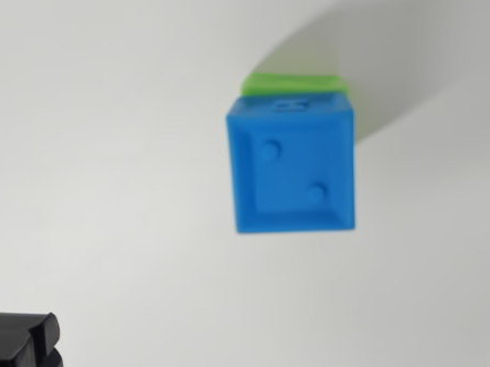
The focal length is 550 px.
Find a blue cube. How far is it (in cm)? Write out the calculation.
Position in the image: (292, 140)
Endpoints: (232, 164), (352, 160)
Size in pixels = sqrt((352 - 232)^2 + (164 - 160)^2) = 120 px
Real size: about 5.1 cm
Depth = focal length * real size / size in pixels = 550 * 5.1 / 120 = 23.4 cm
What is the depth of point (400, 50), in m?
0.32
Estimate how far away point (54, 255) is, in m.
0.36
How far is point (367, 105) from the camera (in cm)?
33.2
